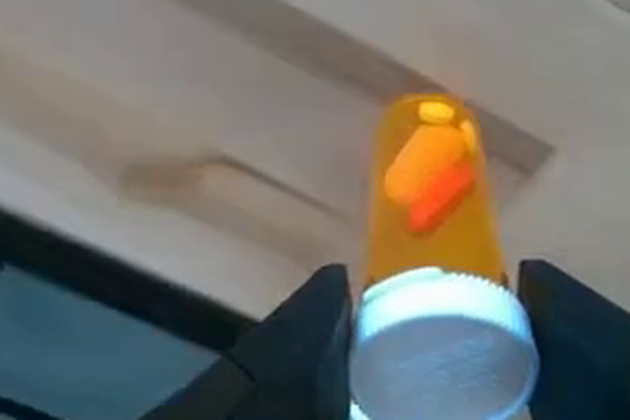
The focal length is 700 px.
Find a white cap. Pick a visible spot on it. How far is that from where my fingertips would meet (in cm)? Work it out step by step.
Where the fingertips would meet: pixel (439, 291), depth ≈ 10.9 cm
White cap: pixel (442, 358), depth ≈ 8.6 cm
Ahead = object depth − fingertip depth = 8.6 − 10.9 = -2.3 cm
Right of the fingertips ≈ -0.2 cm
Down from the fingertips ≈ 0.4 cm
Distance = √(ahead² + right² + down²) = √((-2.3)² + (-0.2)² + 0.4²) = 2.3 cm
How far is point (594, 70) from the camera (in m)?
0.16
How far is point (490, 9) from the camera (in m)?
0.15
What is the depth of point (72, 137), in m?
0.18
